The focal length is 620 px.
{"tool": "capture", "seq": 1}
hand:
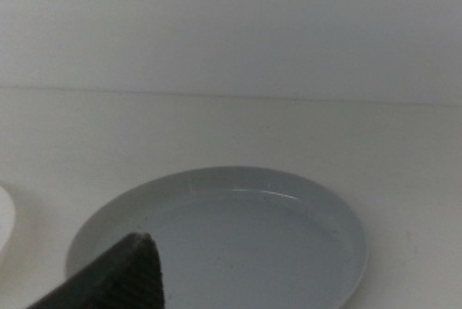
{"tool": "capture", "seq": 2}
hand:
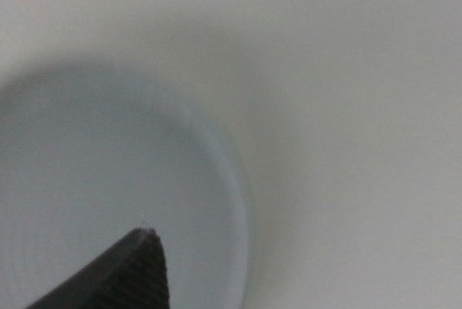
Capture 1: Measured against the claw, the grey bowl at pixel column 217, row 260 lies left.
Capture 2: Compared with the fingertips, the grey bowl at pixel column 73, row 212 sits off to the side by 137 millimetres to the left.
